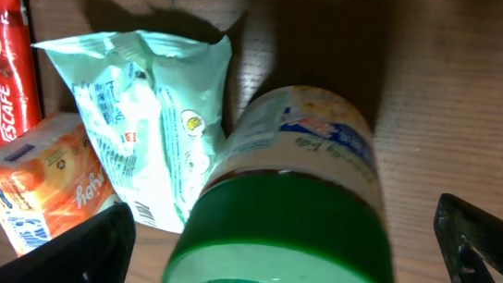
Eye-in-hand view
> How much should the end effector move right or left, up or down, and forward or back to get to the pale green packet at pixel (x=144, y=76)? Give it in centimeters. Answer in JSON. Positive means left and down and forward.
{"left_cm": 5.6, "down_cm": -3.4, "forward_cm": 4.8}
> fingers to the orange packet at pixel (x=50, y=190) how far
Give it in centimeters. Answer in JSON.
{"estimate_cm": 11.5}
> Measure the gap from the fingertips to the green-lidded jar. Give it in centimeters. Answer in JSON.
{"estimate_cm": 2.6}
